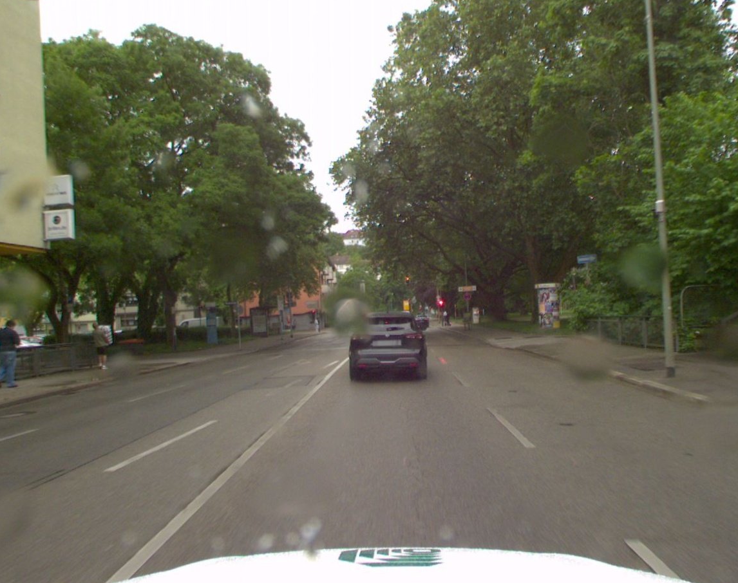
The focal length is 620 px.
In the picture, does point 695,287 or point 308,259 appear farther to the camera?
point 308,259

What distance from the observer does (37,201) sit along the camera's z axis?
18.1 m

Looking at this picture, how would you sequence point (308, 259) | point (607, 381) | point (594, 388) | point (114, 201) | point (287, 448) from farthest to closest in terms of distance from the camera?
point (308, 259) → point (114, 201) → point (607, 381) → point (594, 388) → point (287, 448)

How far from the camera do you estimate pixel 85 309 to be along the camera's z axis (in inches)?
1729

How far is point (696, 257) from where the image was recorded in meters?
16.5

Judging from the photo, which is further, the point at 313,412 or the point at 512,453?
the point at 313,412

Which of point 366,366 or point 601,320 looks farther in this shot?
point 601,320

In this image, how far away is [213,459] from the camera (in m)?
6.67

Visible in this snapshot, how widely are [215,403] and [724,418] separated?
823 cm

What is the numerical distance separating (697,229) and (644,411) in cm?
836

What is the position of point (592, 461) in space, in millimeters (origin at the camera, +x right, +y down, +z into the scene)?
(2294, 1726, 6311)

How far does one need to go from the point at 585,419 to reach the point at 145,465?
5.72 meters

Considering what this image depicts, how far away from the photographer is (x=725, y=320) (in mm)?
15394

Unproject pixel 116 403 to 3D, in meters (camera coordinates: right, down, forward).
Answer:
(-4.97, 2.21, 12.39)

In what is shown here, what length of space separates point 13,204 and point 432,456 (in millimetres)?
15297

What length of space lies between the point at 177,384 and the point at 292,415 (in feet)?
25.6

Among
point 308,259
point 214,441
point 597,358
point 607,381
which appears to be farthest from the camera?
point 308,259

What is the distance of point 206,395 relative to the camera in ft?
42.3

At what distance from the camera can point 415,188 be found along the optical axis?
126 feet

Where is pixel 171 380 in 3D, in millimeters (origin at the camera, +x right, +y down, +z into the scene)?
(-5495, 2470, 17494)

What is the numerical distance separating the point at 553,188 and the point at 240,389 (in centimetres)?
3170

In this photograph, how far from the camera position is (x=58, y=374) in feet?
68.8

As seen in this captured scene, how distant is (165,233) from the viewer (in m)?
28.6
